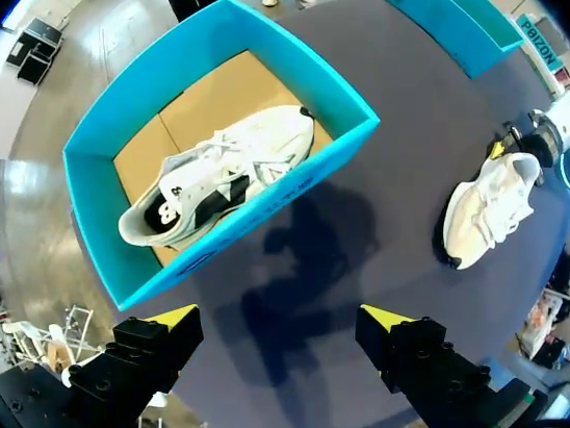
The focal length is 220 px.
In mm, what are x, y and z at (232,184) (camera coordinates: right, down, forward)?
(-62, -35, 255)

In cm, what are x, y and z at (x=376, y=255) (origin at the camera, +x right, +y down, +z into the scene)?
(14.2, 6.3, 31.8)

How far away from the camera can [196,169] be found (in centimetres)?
23.3

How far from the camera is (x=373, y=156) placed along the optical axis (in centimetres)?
32.0

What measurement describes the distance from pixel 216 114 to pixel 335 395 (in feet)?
1.875

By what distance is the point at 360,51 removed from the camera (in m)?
0.321

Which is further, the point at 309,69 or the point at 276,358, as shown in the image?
the point at 276,358

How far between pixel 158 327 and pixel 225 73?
1.335ft

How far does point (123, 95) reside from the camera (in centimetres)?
24.3

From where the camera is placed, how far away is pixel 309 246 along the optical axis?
0.327 metres

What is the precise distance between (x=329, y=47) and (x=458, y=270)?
18.86 inches

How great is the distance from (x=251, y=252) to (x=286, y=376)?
0.812 ft

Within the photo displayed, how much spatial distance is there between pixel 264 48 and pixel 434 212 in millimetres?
378

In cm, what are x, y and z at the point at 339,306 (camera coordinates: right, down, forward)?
(8.8, 14.7, 32.2)

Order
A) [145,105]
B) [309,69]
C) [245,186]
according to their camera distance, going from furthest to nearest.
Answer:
1. [145,105]
2. [245,186]
3. [309,69]

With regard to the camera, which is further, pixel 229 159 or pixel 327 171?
pixel 327 171

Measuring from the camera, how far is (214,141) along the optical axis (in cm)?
23.2

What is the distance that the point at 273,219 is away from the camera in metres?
0.331

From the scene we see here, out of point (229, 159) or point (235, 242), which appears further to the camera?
point (235, 242)

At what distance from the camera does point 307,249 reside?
1.072 feet

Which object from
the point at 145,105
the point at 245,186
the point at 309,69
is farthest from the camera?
the point at 145,105

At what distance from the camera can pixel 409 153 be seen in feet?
1.033

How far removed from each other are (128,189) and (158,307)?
0.240 m
